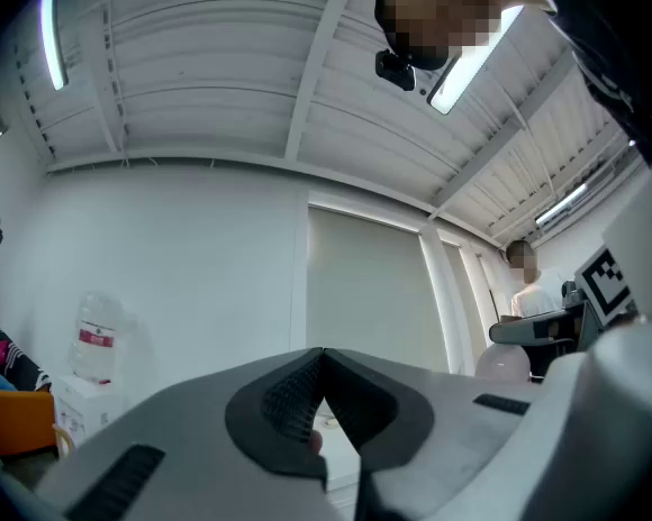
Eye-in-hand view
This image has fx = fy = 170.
- If you measured straight from pixel (419, 296) to pixel (196, 189) with a ruler, what would you get? Round it.
- ~8 ft
- please estimate depth for pixel (224, 180)
Round it.
- ~4 ft
- Which is closer: pixel (177, 356), pixel (419, 296)?
- pixel (177, 356)
- Given 2 ft, is pixel (274, 336) nearer the camera than that? (Y/N)
- N
- Who is nearer to the camera, pixel (196, 189) or pixel (301, 140)?
- pixel (196, 189)
- How far are pixel (377, 161) and pixel (274, 336) from each other? Round it.
- ~6 ft
- In this picture, how far from the camera is pixel (377, 161)? Round it.
- ~5 ft
